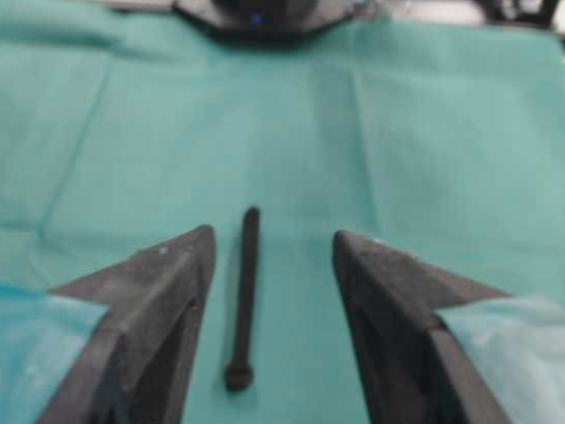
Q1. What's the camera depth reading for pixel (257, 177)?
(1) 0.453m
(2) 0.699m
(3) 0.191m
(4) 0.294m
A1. (1) 0.453m

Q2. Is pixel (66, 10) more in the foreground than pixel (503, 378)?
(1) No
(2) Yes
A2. (1) No

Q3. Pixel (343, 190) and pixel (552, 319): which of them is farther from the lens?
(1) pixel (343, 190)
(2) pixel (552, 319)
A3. (1) pixel (343, 190)

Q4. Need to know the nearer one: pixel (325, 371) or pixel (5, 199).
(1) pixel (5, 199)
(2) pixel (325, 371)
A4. (2) pixel (325, 371)

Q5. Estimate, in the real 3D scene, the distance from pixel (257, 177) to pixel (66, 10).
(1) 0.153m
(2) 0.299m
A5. (2) 0.299m

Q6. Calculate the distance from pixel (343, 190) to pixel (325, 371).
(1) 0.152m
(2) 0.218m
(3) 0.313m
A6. (1) 0.152m

